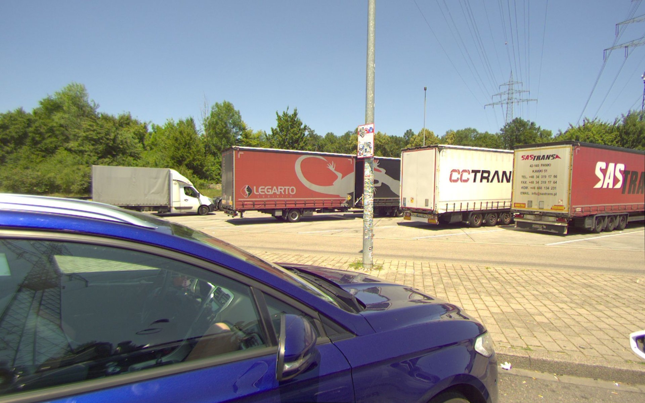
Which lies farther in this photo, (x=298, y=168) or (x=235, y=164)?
(x=298, y=168)

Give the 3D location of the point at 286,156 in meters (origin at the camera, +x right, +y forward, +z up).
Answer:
(-2.21, 18.70, 2.56)

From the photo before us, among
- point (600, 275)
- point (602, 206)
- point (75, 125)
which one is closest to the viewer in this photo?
point (600, 275)

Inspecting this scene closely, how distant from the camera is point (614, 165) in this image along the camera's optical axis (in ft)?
53.9

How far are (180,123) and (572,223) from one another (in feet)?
142

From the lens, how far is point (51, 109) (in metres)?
43.8

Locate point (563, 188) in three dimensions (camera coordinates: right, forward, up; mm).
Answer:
(10147, 14044, 618)

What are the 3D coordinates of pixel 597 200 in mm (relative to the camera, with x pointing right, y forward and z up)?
(13006, 15796, 152)

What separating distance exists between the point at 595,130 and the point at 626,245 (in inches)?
1301

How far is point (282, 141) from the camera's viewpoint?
144ft

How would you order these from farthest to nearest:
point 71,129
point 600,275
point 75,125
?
1. point 75,125
2. point 71,129
3. point 600,275

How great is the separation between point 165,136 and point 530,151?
3970cm

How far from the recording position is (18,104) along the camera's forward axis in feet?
130

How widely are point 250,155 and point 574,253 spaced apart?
1438 centimetres

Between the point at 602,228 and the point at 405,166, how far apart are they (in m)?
10.1

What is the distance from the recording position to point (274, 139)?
44.6 meters

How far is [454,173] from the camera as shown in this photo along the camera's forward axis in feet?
54.0

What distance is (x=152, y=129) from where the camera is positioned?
4450cm

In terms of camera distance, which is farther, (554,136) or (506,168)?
(554,136)

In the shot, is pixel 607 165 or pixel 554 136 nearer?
pixel 607 165

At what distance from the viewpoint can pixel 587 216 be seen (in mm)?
15415

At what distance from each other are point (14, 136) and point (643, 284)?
5217cm

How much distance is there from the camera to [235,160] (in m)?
17.3
